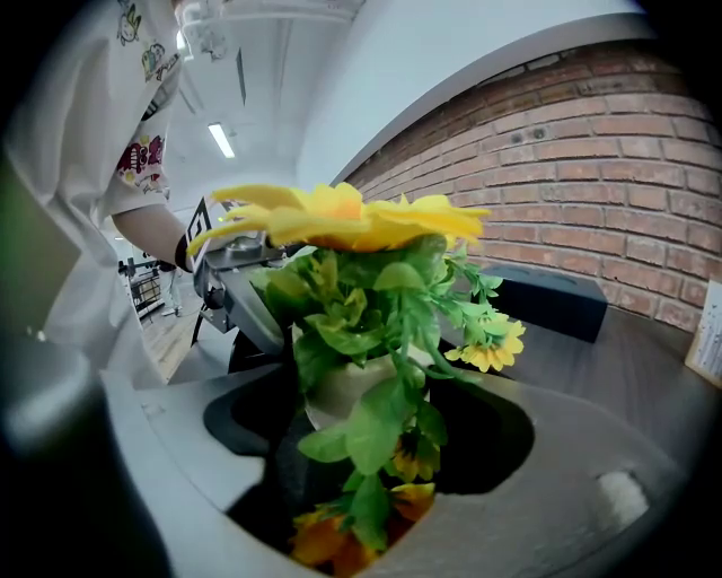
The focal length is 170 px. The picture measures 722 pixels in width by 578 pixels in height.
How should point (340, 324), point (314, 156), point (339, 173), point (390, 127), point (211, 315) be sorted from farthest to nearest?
point (314, 156), point (339, 173), point (390, 127), point (211, 315), point (340, 324)

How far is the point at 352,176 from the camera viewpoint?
129.1 centimetres

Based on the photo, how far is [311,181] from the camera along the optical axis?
210.6cm

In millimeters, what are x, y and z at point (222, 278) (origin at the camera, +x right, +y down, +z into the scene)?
(-119, -6, 123)

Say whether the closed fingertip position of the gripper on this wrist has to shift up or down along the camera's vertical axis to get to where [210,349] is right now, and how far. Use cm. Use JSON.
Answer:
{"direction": "down", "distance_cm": 5.9}

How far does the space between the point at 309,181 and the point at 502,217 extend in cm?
252.2

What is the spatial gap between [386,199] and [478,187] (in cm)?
58.0

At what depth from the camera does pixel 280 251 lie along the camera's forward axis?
0.210 m

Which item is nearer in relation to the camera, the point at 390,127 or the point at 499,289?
the point at 499,289

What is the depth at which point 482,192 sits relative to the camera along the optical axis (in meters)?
0.461

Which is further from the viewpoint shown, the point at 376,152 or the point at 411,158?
the point at 376,152

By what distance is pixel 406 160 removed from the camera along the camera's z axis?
0.733 metres

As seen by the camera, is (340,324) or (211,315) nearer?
(340,324)

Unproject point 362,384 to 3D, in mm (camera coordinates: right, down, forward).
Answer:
(1, 47, 73)

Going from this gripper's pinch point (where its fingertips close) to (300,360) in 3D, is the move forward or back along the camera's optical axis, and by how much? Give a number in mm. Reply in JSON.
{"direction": "back", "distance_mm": 30}

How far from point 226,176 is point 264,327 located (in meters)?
4.414

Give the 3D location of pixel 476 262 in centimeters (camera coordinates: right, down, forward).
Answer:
(41.5, -8.0, 54.2)

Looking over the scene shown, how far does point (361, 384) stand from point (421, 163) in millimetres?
885

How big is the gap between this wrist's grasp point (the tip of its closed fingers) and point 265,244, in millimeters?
164

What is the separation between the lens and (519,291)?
0.227 m

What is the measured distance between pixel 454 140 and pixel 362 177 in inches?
31.01

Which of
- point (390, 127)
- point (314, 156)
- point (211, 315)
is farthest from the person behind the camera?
point (314, 156)

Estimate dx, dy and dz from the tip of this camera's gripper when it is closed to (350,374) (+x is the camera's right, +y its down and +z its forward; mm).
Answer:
(2, -11, -32)

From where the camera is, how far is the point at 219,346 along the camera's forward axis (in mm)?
238

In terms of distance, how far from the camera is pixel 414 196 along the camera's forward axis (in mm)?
754

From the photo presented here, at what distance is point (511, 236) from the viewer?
411mm

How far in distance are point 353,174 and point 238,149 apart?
3049mm
